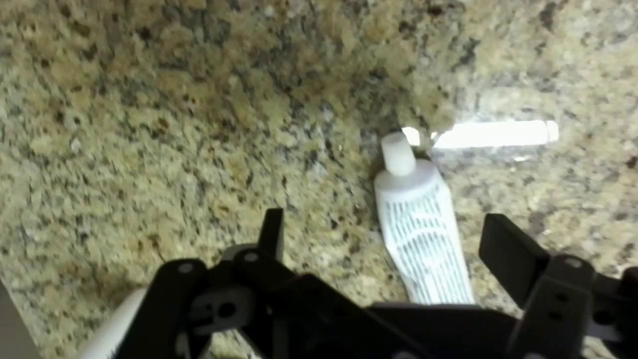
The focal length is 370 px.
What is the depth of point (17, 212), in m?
0.276
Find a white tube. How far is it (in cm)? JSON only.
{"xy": [423, 234], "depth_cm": 22.8}
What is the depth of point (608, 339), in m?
0.115
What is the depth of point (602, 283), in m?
0.114
